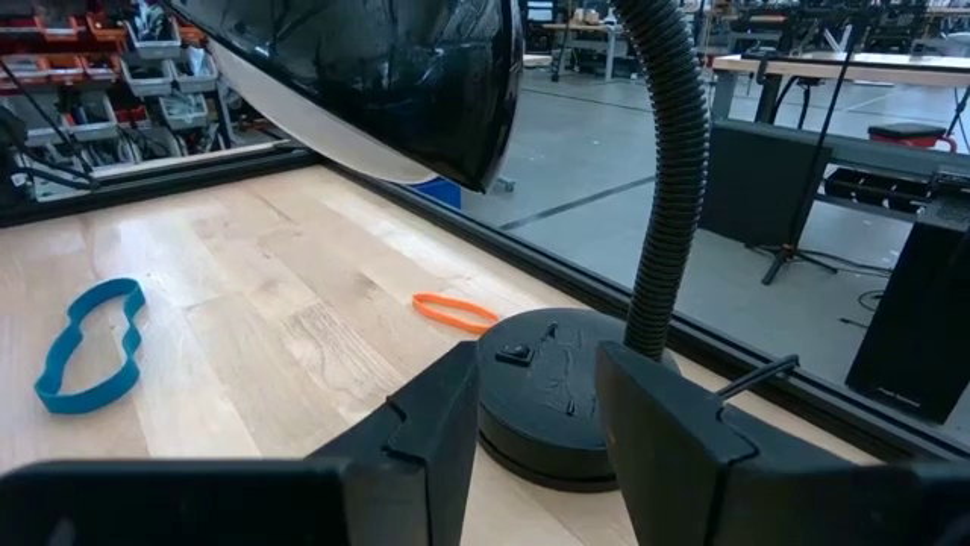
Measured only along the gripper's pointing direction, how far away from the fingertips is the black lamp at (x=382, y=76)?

2.6 inches

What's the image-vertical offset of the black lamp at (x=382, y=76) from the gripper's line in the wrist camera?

Up 2.4 inches

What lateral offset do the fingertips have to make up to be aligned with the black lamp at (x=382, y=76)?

Left 1.7 inches

